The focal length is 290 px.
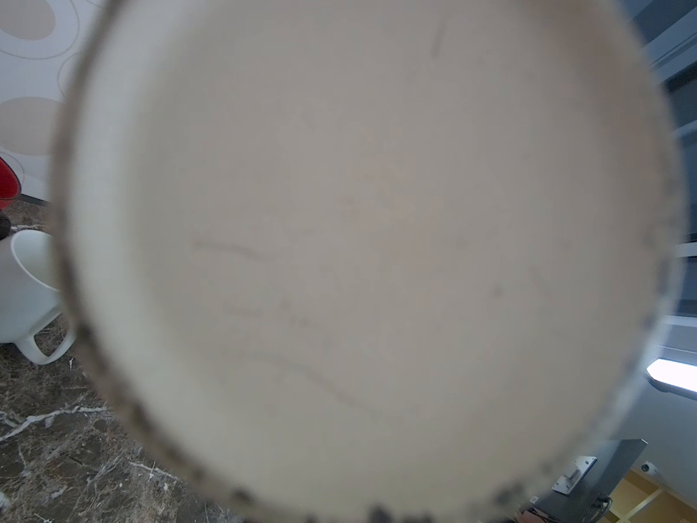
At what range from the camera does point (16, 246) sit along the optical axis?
0.278 m

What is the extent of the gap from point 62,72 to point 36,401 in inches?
15.39

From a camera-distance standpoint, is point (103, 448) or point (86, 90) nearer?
point (86, 90)

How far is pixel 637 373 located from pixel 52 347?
1.692ft

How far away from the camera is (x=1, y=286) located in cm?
26.2

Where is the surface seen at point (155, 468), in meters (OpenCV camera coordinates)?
(-0.262, 0.262, 0.377)

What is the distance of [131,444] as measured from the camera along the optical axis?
0.365 meters

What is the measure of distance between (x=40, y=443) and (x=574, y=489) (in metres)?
1.014

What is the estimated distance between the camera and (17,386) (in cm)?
28.3

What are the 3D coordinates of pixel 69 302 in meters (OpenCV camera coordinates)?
(-0.049, 0.007, 0.048)

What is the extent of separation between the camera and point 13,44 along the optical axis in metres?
0.317

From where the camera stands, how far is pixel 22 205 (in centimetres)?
41.6

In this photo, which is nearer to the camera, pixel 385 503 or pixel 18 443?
pixel 385 503

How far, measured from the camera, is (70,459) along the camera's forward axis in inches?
11.48

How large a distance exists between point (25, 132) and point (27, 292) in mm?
283

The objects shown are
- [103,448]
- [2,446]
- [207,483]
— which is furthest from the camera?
[103,448]

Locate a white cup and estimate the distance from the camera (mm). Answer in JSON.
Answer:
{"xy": [1, 290], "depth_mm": 263}

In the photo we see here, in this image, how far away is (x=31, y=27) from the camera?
1.034 feet
